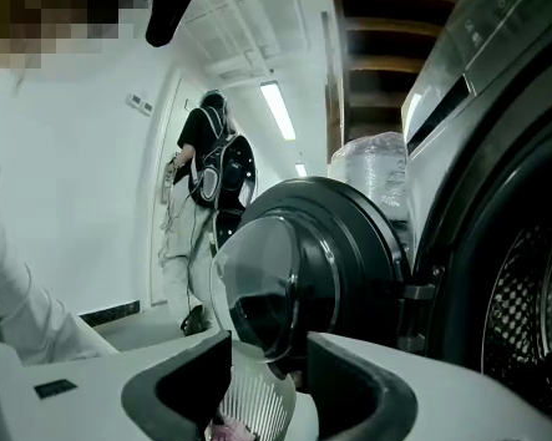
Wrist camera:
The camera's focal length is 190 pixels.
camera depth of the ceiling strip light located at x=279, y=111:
2279 mm
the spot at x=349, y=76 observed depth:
1165 mm
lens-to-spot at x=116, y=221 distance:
996 mm
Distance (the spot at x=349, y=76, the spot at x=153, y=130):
1499 mm
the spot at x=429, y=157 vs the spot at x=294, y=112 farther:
the spot at x=294, y=112
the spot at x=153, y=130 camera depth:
1233 mm
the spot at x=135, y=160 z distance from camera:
1111 mm
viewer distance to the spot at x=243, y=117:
2543 mm
